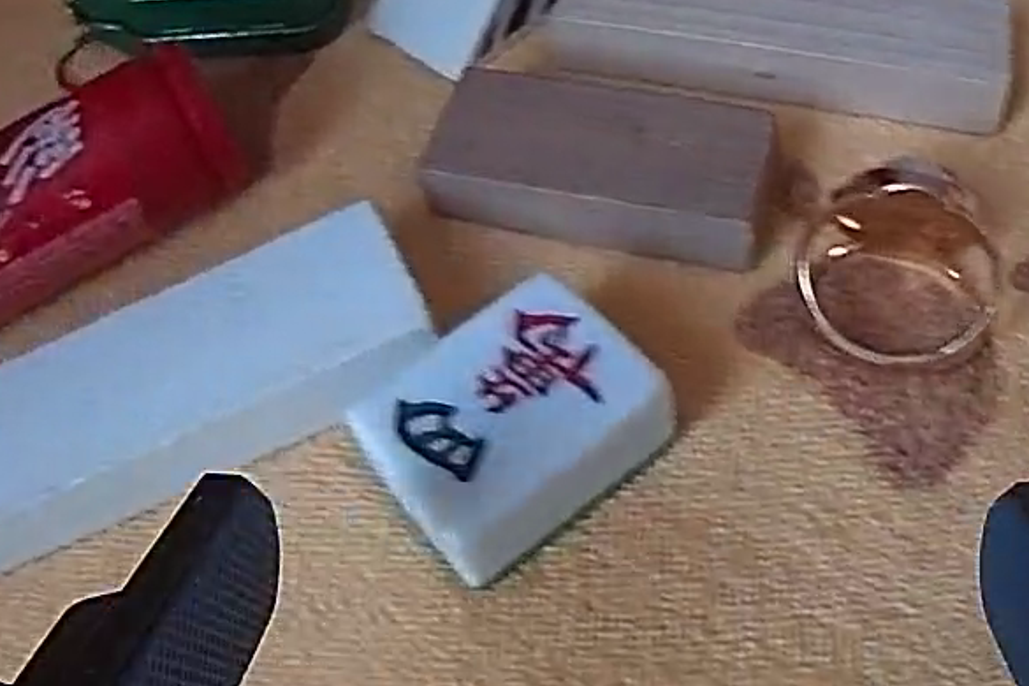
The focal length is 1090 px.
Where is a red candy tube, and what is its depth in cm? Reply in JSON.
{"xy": [16, 211], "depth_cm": 17.0}
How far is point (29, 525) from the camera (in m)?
0.15
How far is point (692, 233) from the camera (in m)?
0.18
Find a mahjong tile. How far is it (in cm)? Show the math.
Location: (512, 423)
Edges: (401, 508), (625, 338)
Size in pixels = √((625 - 401)² + (508 - 338)²) = 281 px
Physical size ≈ 3.9 cm
Distance from the camera = focal length · physical size / size in pixels = 1090 · 3.9 / 281 = 15.1 cm
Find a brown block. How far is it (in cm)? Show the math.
Location: (600, 167)
Edges: (433, 132), (770, 193)
Size in pixels = √((770 - 433)² + (193 - 132)²) = 342 px
Physical size ≈ 6.0 cm
Distance from the camera = focal length · physical size / size in pixels = 1090 · 6.0 / 342 = 19.1 cm
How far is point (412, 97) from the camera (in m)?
0.22
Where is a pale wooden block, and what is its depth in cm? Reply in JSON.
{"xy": [781, 36], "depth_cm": 20.3}
